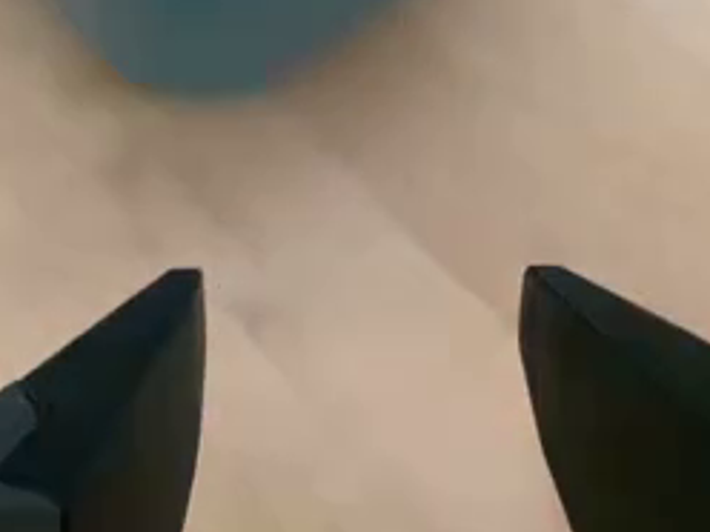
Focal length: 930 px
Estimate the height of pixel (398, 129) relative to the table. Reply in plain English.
It's 0.0 cm up.
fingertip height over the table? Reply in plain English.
The drop is 10.5 cm.
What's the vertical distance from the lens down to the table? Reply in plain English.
The camera is at 21.1 cm.
